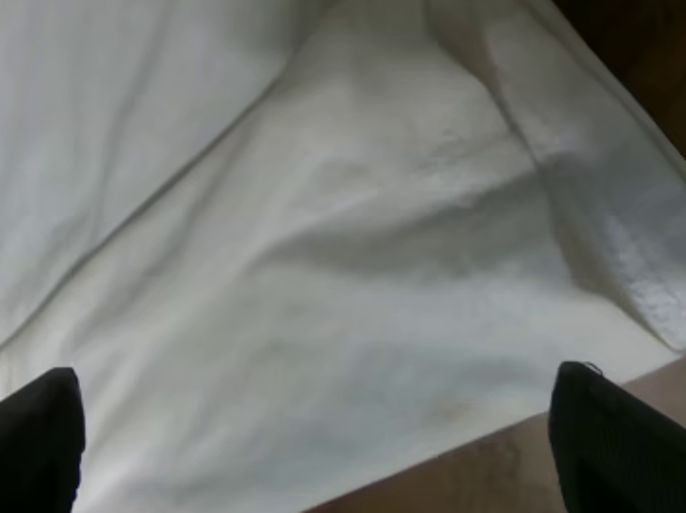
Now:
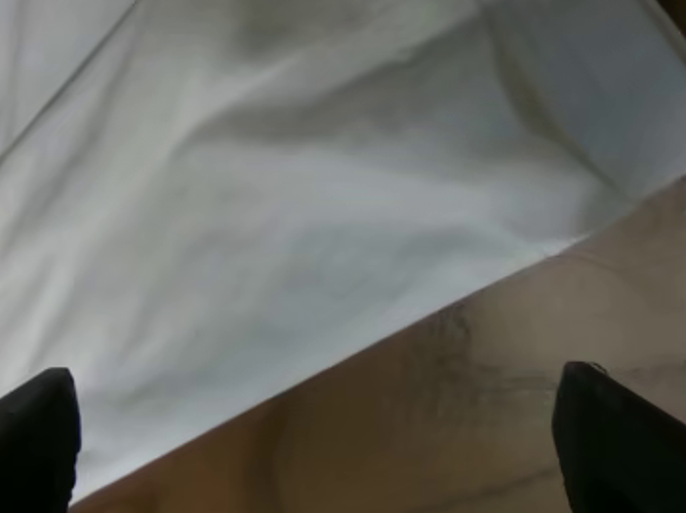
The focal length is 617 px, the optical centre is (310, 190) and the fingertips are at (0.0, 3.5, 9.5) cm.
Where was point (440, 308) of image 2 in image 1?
[492, 430]
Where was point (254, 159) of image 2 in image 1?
[322, 281]
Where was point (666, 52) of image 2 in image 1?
out of view
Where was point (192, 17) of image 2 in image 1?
[275, 155]
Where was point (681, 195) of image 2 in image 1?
out of view
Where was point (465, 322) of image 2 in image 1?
[514, 445]
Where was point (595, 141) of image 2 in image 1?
[641, 294]
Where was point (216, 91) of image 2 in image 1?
[292, 218]
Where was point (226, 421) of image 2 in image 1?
out of view
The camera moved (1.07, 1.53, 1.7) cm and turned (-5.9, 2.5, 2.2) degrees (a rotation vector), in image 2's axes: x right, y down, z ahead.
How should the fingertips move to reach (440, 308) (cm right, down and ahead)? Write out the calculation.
Same point in image 1: (492, 430)
Lens distortion: small
Without the rotation = (492, 430) rotated by (5.9, -2.5, -2.2) degrees = (465, 351)
Parallax in y = 351 - 308 = 43 px
Pixels from centre = 351 - 190 = 161 px
Depth = (focal length * move down - pixels from centre * move ahead) / parallax = (617 * 1.53 - 161 * 1.7) / 43 = (944.01 - 273.7) / 43 = 670.31 / 43 = 15.6 cm
Right of the camera = (x - centre x) * depth / focal length = (440 - 310) * 15.6 / 617 = 3.3 cm
Down from the camera = (y - centre y) * depth / focal length = (308 - 190) * 15.6 / 617 = 3.0 cm
From the fingertips = (right, down, depth) - fingertips = (3.3, 3.0, 15.6) - (0.0, 3.5, 9.5) = (3.3, -0.5, 6.1) cm
If I closed now, would that point be between the fingertips? no
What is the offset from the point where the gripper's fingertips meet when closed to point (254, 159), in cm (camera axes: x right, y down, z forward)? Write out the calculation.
Same point in image 1: (322, 281)
Lens distortion: small
Without the rotation = (322, 281) rotated by (5.9, -2.5, -2.2) degrees = (297, 217)
Parallax in y = 217 - 159 = 58 px
Pixels from centre = 217 - 190 = 27 px
Depth = (focal length * move down - pixels from centre * move ahead) / parallax = (617 * 1.53 - 27 * 1.7) / 58 = (944.01 - 45.9) / 58 = 898.11 / 58 = 15.5 cm
Right of the camera = (x - centre x) * depth / focal length = (254 - 310) * 15.5 / 617 = -1.4 cm
Down from the camera = (y - centre y) * depth / focal length = (159 - 190) * 15.5 / 617 = -0.8 cm
From the fingertips = (right, down, depth) - fingertips = (-1.4, -0.8, 15.5) - (0.0, 3.5, 9.5) = (-1.4, -4.3, 6.0) cm
If I closed now, would that point be between the fingertips? no
